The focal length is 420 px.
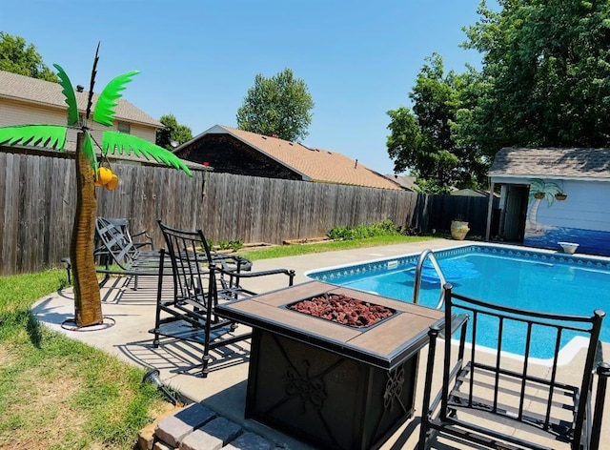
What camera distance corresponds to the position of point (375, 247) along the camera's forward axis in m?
12.2

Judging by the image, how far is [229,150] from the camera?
19.3 meters

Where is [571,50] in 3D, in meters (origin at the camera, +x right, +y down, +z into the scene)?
(10.72, -7.04, 16.75)

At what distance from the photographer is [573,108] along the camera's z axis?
1730 cm

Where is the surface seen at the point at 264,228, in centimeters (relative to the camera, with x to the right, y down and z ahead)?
(-108, 9, 1106)

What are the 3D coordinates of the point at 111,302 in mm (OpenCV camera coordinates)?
(-2200, 881, 4723)

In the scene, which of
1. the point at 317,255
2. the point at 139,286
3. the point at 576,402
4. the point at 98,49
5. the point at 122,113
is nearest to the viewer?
the point at 576,402

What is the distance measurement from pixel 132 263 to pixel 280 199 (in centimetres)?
664

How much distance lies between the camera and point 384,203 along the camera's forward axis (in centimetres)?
1594

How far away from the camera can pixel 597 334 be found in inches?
63.9

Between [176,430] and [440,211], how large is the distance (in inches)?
685

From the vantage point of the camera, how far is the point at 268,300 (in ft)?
8.67

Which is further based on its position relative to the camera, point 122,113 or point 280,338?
point 122,113

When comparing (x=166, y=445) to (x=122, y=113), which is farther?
(x=122, y=113)

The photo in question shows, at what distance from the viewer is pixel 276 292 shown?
287 centimetres

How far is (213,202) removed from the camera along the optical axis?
9492mm

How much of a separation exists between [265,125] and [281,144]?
22.1 meters

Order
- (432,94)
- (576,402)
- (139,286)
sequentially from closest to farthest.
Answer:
(576,402)
(139,286)
(432,94)

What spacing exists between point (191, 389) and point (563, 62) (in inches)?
767

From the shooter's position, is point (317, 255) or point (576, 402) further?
point (317, 255)

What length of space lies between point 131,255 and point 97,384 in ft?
9.85

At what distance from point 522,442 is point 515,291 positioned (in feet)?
25.7

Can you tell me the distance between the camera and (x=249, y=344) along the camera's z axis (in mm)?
3631
